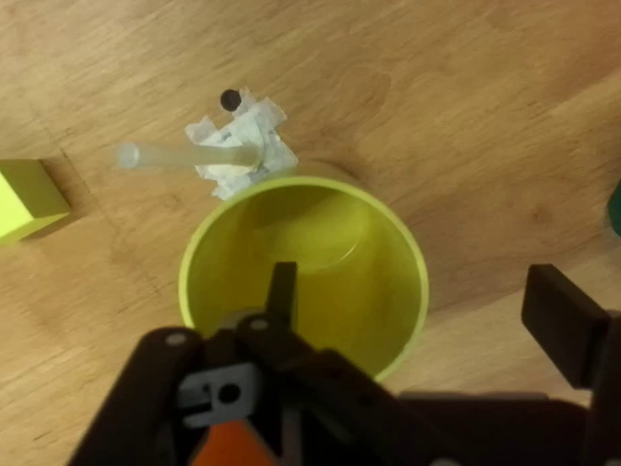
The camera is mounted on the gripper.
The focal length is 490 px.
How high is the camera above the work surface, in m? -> 0.222 m
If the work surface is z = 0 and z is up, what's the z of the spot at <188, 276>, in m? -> 0.083 m
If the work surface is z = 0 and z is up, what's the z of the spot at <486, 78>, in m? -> 0.000 m
